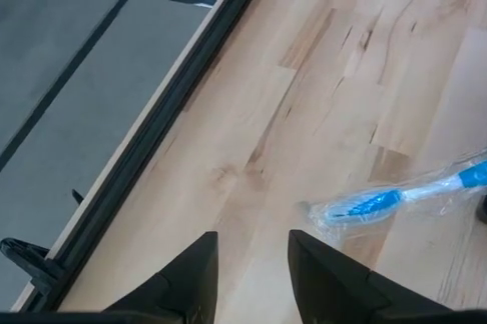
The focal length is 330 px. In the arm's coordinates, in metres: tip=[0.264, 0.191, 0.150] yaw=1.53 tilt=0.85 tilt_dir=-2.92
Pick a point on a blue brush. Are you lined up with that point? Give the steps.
Blue brush: at (370, 206)
Going straight down, the gripper lands at: (299, 298)
Gap right in the image ~ 0.041 m
Gap up in the image ~ 0.016 m
Image right, in the arm's axes = (cos(yaw), sin(yaw)) = (cos(1.53), sin(1.53)) = (0.041, 0.999)
Image up, in the arm's axes = (-sin(yaw), cos(yaw)) = (-0.999, 0.041)
Move = gap right * image right + gap up * image up = 0.041 * (0.041, 0.999) + 0.016 * (-0.999, 0.041) = (-0.014, 0.042) m
Target = tip + move = (0.264, 0.191) + (-0.014, 0.042) = (0.250, 0.233) m
Distance to move = sqrt((-0.014)**2 + 0.042**2) = 0.044 m
Lined up (within 0.02 m)? 0.044 >= 0.02, so no
